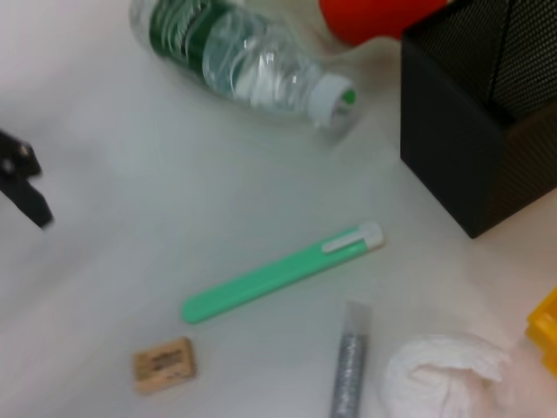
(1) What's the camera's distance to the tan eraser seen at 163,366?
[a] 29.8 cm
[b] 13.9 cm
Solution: [a]
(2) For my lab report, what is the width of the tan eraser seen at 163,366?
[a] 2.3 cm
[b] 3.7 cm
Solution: [a]
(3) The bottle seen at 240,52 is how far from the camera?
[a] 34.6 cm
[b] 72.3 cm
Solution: [a]
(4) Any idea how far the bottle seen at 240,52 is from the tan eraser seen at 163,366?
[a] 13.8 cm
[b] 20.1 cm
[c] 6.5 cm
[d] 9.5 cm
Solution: [b]
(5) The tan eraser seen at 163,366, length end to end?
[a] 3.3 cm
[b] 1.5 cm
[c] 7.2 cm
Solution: [a]
